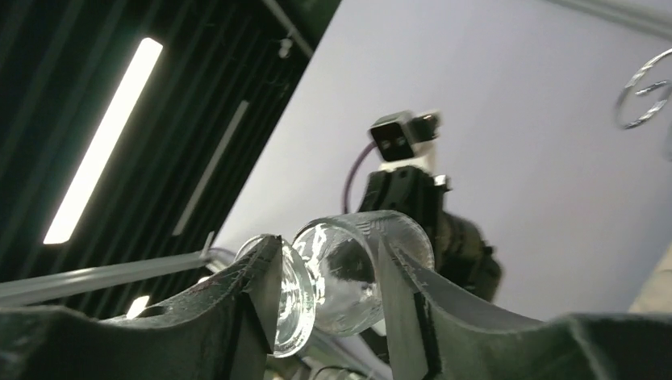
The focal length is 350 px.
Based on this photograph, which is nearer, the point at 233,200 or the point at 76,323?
the point at 76,323

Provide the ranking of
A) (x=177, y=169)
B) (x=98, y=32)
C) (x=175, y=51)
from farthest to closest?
(x=177, y=169), (x=175, y=51), (x=98, y=32)

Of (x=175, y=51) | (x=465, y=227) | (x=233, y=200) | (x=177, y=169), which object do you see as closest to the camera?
(x=465, y=227)

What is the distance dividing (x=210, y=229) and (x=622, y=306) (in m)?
2.801

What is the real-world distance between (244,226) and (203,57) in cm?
143.1

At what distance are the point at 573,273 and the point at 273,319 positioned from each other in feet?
2.843

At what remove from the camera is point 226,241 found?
1026 millimetres

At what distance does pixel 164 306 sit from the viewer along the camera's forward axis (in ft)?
0.248

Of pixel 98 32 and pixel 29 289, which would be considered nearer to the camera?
pixel 29 289

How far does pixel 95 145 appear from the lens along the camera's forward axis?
1.731 meters

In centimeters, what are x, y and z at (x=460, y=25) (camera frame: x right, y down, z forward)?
(31.2, -41.3, 87.1)

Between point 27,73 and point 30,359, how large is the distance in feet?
6.063

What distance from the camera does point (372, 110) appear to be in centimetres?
92.5

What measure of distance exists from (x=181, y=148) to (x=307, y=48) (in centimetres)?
119.8

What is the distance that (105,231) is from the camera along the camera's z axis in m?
2.045

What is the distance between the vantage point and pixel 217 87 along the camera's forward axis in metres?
2.231

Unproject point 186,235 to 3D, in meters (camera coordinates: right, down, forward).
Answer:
(-1.170, 0.355, 2.730)

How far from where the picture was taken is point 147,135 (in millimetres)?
1961

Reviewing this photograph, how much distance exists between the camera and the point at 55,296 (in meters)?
0.618

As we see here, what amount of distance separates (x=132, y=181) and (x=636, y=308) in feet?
7.400

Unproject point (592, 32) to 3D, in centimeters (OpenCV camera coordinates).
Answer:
(58.7, -36.0, 78.8)

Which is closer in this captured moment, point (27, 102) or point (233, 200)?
point (27, 102)

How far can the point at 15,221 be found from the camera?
5.231ft
